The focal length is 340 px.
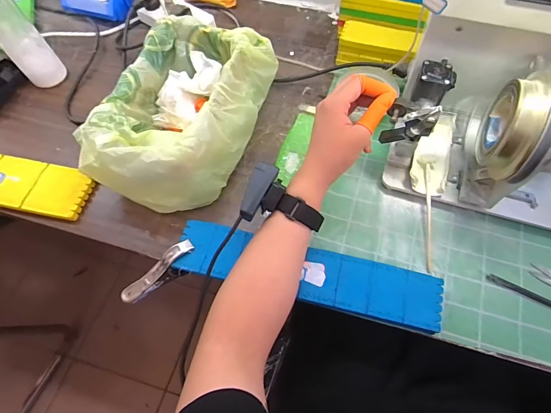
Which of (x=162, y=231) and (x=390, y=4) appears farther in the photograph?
(x=390, y=4)

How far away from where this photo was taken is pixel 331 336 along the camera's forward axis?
474mm

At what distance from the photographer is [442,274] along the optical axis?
0.436 meters

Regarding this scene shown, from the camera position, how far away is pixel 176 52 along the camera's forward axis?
0.540 meters

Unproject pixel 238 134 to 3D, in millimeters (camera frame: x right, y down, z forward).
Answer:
(-53, -107, 505)

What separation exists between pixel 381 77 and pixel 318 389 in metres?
0.478

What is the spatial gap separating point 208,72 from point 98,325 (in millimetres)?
930

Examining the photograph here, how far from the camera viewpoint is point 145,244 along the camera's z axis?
490 mm

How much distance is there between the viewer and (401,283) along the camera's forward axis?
0.410m

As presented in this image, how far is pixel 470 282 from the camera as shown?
0.427 m

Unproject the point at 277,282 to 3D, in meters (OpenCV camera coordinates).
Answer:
(0.003, 0.084, 0.376)

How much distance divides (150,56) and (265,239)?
1.087ft

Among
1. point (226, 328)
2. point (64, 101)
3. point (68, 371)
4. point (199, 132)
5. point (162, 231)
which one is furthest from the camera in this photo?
point (68, 371)

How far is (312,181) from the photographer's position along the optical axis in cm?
39.9

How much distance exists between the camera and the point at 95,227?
1.676 ft

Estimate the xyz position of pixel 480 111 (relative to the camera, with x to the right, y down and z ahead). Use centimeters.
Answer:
(28.3, -13.1, 44.9)

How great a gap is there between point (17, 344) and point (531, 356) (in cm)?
142.4

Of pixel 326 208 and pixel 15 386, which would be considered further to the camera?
pixel 15 386

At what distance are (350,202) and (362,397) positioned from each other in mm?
269

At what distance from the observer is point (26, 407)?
98.2 centimetres

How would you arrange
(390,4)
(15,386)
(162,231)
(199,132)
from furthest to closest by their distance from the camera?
1. (15,386)
2. (390,4)
3. (162,231)
4. (199,132)

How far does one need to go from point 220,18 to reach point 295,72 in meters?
0.207
